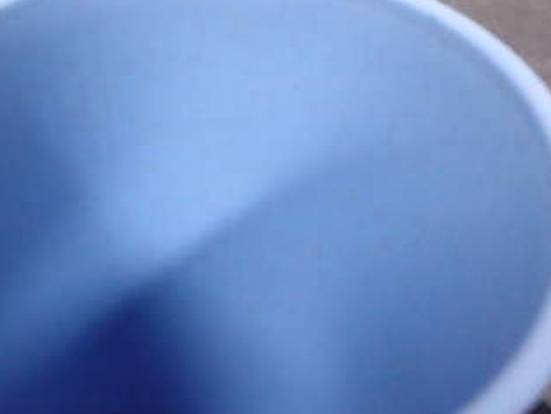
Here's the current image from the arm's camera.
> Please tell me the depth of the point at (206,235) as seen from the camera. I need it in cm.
13.2 centimeters.
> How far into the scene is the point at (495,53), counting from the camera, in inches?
3.5 inches.
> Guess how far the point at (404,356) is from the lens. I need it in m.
0.118 meters.
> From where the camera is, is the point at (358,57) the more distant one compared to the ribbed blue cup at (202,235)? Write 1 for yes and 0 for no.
0
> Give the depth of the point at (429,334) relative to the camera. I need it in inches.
4.3 inches.
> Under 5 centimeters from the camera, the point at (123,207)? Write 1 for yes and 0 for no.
0
